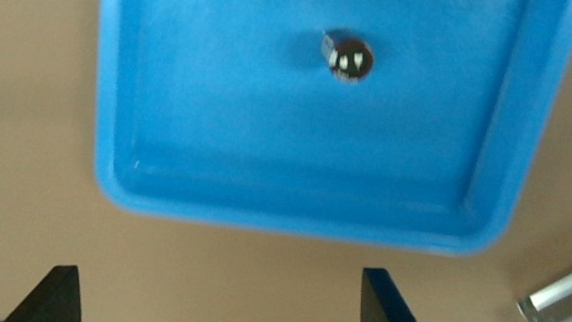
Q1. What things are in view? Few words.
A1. Blue tray, small dark round object, shiny silvery object, gripper tips

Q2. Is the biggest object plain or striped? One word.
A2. Plain

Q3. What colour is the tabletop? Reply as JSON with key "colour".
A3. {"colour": "tan"}

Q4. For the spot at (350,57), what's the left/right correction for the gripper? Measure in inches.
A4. 3.0 inches to the right, more or less.

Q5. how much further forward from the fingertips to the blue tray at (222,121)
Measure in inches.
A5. Around 9.0 inches forward.

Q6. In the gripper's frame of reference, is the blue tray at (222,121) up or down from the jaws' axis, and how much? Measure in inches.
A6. Approximately 1.4 inches up.

